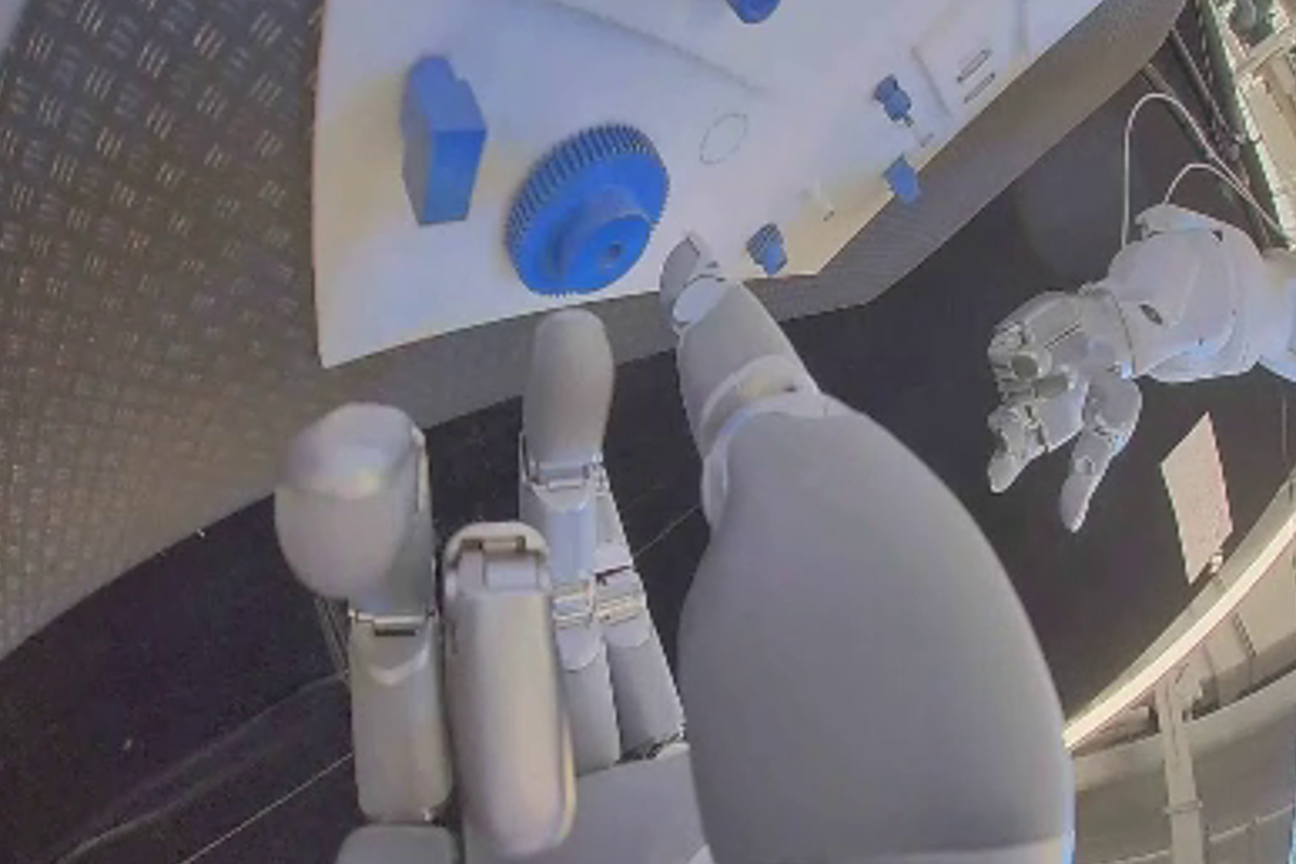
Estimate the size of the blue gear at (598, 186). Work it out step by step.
Actual size: about 5.4 cm
Opposite edges: (546, 292), (628, 127)
Apparent size = sqrt((628 - 546)^2 + (292 - 127)^2) = 184 px
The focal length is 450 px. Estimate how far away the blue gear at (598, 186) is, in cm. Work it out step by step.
Distance = focal length * actual size / apparent size = 450 * 5.4 / 184 = 13.2 cm
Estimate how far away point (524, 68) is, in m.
0.091
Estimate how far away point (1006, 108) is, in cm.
28.5
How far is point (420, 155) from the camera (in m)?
0.073
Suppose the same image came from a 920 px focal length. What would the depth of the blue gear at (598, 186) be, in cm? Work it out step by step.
Distance = focal length * actual size / apparent size = 920 * 5.4 / 184 = 27.0 cm
